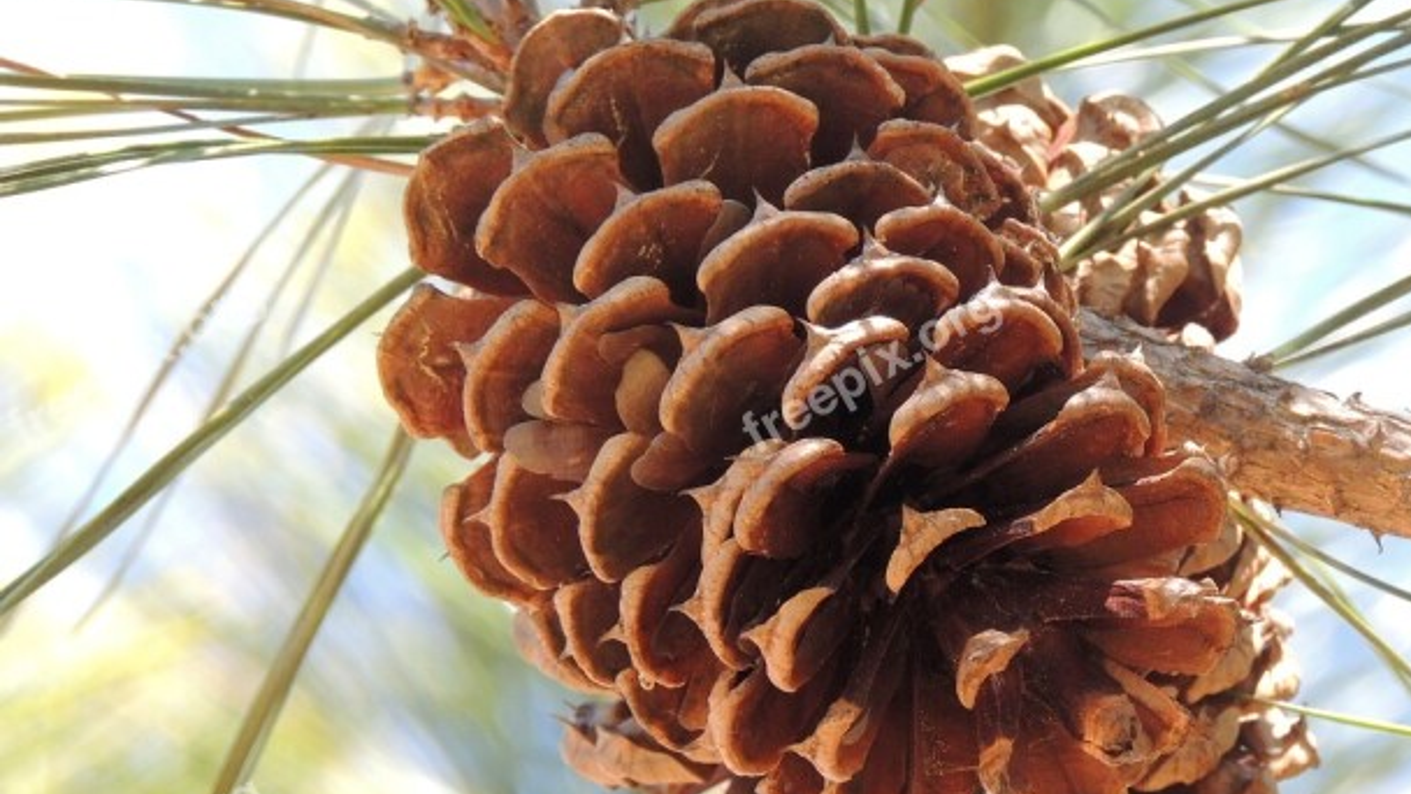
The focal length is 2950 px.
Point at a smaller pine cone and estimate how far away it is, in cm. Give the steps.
Pixel: (1138, 265)
Edge pixels: (975, 52), (1231, 335)
Size in pixels = √((1231 - 975)² + (335 - 52)²) = 382 px
Physical size ≈ 4.0 cm
Distance from the camera = focal length · physical size / size in pixels = 2950 · 4.0 / 382 = 30.9 cm
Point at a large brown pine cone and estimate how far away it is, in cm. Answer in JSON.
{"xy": [806, 437], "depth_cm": 25.6}
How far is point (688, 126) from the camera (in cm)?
26.5
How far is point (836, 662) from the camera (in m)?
0.260
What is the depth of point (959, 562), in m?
0.259
